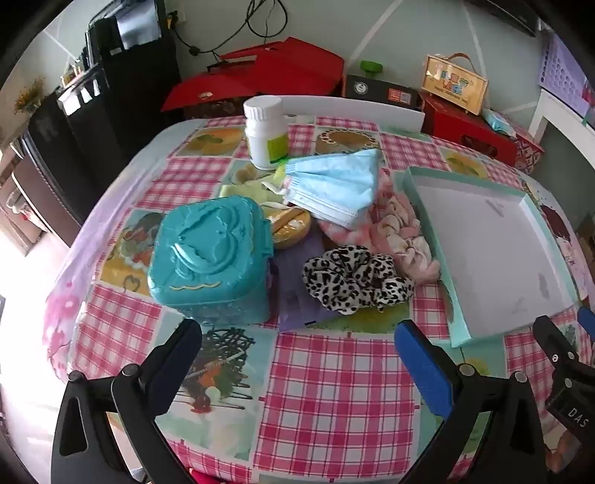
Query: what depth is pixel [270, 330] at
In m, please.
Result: About 0.190 metres.
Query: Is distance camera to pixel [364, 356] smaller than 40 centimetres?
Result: Yep.
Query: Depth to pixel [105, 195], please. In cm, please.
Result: It's roughly 30.5 centimetres from the lens.
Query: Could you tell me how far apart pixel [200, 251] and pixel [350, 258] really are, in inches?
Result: Around 4.5 inches.
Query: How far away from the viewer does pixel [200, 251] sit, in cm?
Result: Estimated at 13.0 centimetres.
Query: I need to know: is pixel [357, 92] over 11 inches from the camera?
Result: Yep.
